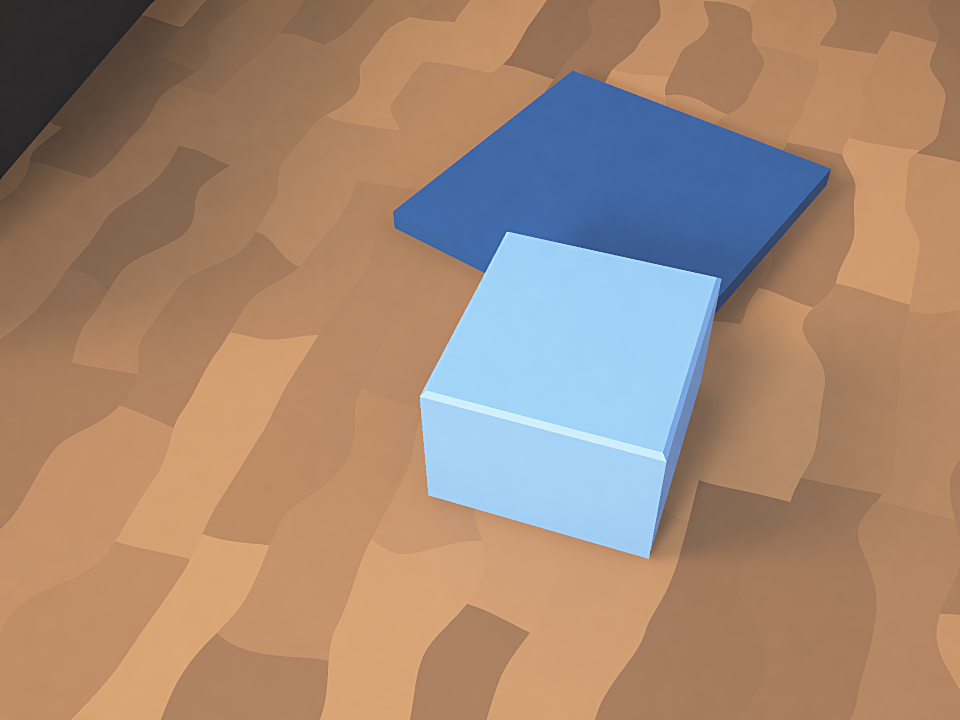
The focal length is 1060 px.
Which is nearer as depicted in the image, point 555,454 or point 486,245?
point 555,454

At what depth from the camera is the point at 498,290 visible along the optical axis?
23.0cm

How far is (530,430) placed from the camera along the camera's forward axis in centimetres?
20.6

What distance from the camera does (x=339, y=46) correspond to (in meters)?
0.368

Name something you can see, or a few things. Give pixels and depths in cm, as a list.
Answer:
- tile (617, 186): 30.2 cm

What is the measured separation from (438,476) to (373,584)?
0.087ft

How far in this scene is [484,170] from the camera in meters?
0.308

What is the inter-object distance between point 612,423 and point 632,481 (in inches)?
0.49

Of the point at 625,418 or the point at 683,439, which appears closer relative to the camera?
the point at 625,418

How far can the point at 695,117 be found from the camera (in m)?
0.325

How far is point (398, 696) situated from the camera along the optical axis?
0.204 metres

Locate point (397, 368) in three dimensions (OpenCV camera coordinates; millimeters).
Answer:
(-20, 2, 263)

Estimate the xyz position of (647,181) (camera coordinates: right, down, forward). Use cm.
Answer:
(4.8, -5.1, 30.3)

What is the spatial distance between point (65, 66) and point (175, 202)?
0.075 metres

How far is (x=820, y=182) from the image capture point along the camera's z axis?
0.303m

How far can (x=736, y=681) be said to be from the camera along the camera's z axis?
0.672ft

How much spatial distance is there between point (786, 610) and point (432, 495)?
0.256ft

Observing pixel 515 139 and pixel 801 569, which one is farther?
pixel 515 139
